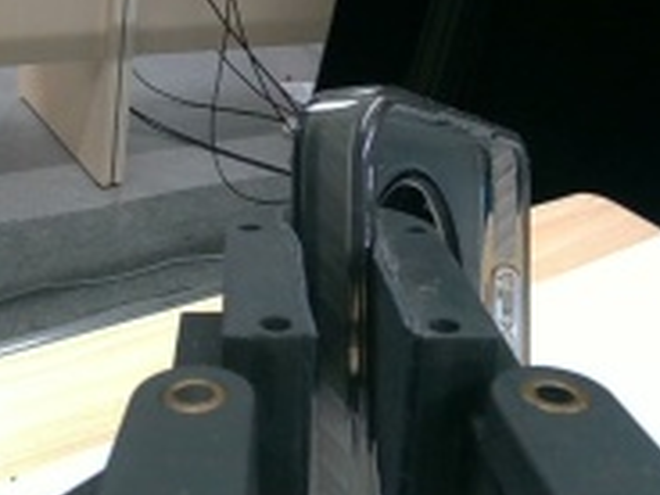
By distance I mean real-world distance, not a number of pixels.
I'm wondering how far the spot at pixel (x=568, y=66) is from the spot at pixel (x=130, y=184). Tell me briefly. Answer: Roughly 1.03 m in a straight line.
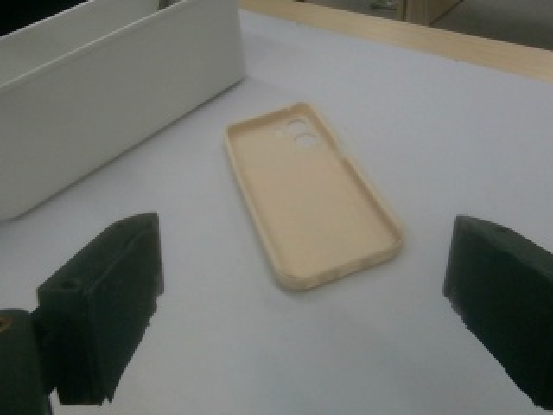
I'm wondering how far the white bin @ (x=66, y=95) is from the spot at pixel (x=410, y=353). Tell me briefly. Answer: Roughly 0.28 m in a straight line.
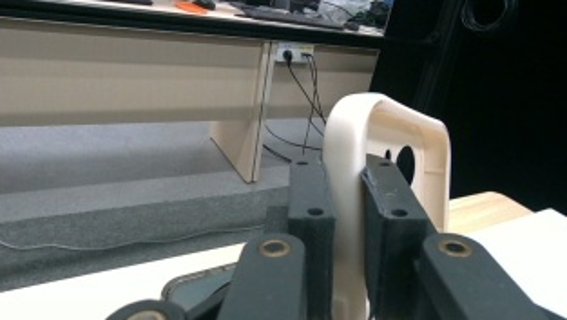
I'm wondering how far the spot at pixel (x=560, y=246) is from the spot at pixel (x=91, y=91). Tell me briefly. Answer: Roughly 1.43 m in a straight line.
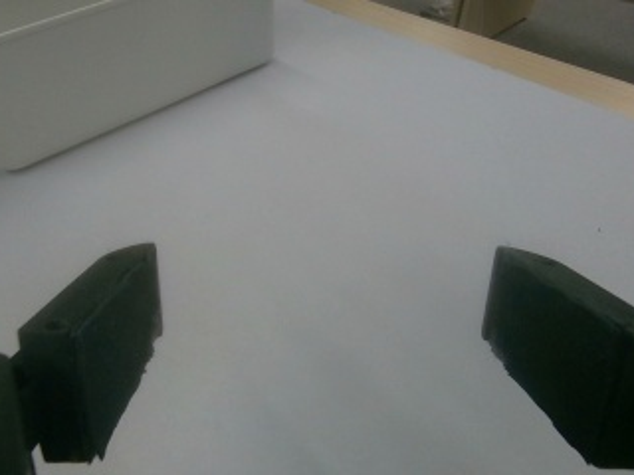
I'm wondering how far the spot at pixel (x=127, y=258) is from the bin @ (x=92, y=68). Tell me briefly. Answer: Roughly 0.28 m in a straight line.
